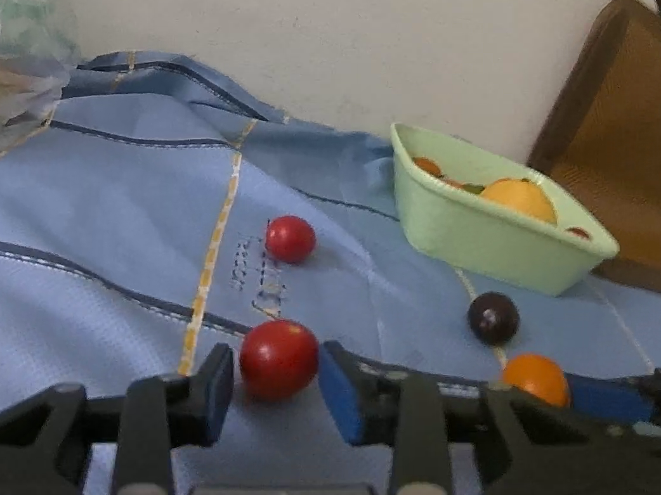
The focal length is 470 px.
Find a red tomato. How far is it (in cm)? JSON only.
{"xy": [278, 360], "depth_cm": 15.0}
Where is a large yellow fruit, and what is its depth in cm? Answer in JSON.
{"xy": [517, 194], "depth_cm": 29.3}
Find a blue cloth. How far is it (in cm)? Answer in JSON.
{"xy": [56, 263], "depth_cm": 19.5}
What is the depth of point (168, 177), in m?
0.295
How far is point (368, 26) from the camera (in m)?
0.381
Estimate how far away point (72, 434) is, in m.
0.077
